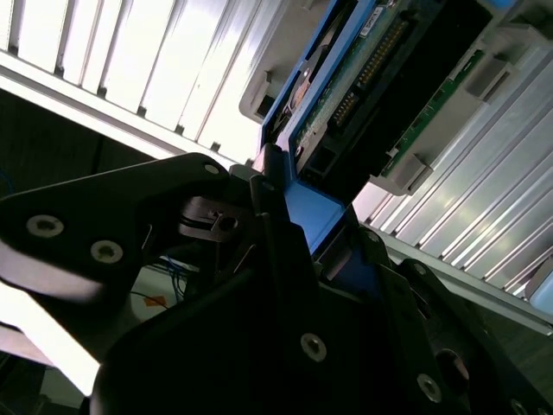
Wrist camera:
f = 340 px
Judging by eye, the disk at pixel (363,77) is 5 inches from the camera.
Between the surface at (511,335) and the surface at (192,42), the object deeper in the scene is the surface at (511,335).
The z-distance from the camera to the surface at (459,69) is 11 inches.
The distance of the surface at (181,133) from the disk at pixel (363,77) is about 11 inches.
The depth at the surface at (405,297) is 4 inches.
From the viewpoint of this photo, the surface at (181,133) is 14 inches away.
